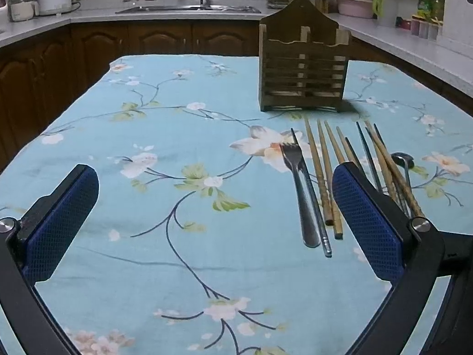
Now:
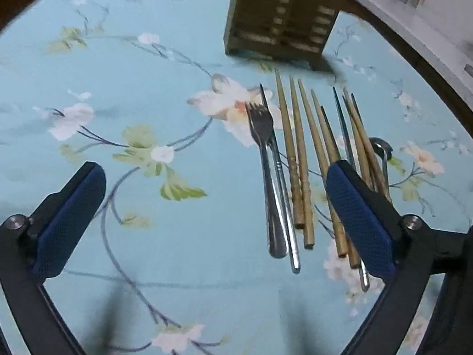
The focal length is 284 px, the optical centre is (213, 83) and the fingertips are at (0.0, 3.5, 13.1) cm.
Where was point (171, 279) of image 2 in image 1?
[221, 265]
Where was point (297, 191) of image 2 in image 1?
[326, 198]
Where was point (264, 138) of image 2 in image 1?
[295, 163]
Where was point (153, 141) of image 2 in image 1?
[206, 174]
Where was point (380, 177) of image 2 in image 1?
[402, 182]
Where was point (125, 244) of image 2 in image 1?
[184, 242]
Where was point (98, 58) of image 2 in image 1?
[155, 122]
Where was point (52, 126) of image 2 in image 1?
[122, 169]
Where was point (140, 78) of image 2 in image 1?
[191, 133]
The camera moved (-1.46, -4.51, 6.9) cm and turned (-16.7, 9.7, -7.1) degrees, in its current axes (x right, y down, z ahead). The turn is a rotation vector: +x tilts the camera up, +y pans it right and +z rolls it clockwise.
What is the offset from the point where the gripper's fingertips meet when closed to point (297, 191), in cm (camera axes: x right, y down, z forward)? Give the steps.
Match in image 1: (326, 198)
Lens distortion: too large to triangulate
Depth ≈ 22.1 cm
Right of the camera ≈ 7.2 cm
Down from the camera ≈ 9.2 cm
Offset = (right, down, depth) - fingertips = (7.2, 9.2, 22.1) - (0.0, 3.5, 13.1) = (7.2, 5.7, 9.0) cm
Between the fingers? no
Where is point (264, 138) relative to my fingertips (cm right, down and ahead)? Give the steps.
Match in image 1: (295, 163)
Lens distortion: too large to triangulate
Depth ≈ 27.0 cm
Right of the camera ≈ 5.0 cm
Down from the camera ≈ 5.3 cm
Offset = (right, down, depth) - fingertips = (5.0, 5.3, 27.0) - (0.0, 3.5, 13.1) = (5.0, 1.8, 13.9) cm
Between the fingers? no
